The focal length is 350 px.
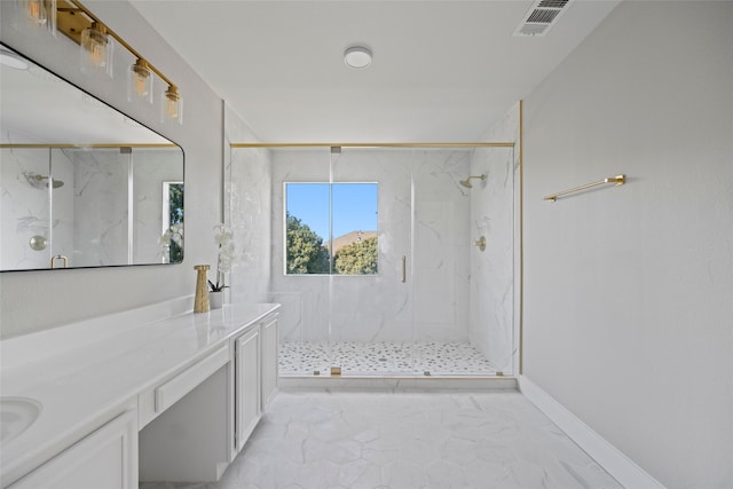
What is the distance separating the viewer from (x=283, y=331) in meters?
3.45

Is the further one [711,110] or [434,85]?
[434,85]

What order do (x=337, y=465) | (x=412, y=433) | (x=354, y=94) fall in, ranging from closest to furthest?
(x=337, y=465) → (x=412, y=433) → (x=354, y=94)

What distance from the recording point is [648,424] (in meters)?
1.63

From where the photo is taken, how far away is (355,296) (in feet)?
11.5

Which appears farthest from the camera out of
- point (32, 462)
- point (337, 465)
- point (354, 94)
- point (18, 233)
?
point (354, 94)

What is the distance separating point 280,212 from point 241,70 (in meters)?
1.49

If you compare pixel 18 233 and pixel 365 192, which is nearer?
pixel 18 233

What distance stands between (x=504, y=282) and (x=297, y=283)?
2.00 meters

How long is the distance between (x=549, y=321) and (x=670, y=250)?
115cm

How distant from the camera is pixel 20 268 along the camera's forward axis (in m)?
1.22

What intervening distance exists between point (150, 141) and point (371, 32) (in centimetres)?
138

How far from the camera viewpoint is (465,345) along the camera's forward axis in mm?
3377

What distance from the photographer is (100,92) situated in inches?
62.7

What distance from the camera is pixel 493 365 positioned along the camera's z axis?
3.27 m

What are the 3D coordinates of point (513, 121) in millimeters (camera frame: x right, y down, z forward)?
(1298, -1081, 3094)

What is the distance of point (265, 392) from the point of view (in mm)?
2258

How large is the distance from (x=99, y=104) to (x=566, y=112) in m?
2.63

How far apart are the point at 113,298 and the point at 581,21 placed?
2.83 m

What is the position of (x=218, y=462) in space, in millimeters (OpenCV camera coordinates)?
(-744, 1092, 1761)

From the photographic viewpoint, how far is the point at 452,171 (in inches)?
132

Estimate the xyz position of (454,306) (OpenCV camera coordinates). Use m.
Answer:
(0.84, 0.59, 3.36)

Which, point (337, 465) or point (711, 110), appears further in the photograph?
point (337, 465)
